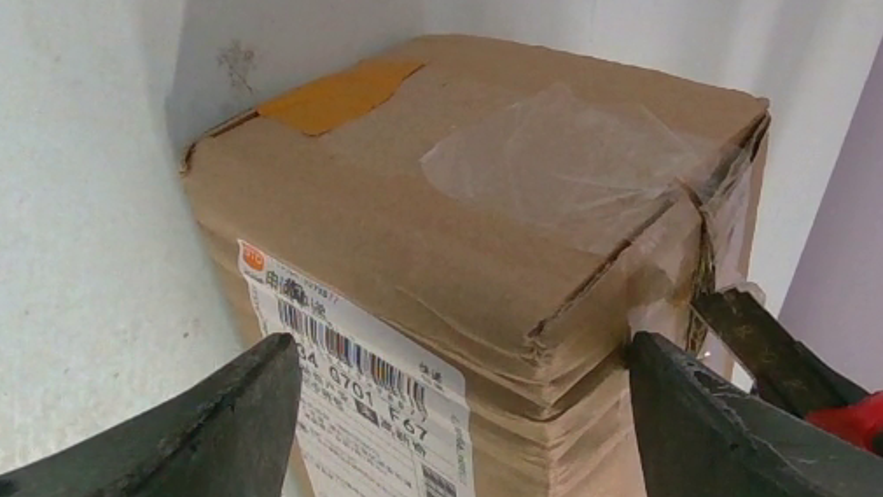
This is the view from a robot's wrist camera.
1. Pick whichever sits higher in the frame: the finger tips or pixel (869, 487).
the finger tips
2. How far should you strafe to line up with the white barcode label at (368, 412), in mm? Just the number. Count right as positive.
-24
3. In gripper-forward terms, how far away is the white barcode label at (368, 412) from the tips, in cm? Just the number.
0.6
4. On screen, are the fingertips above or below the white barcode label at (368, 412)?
above
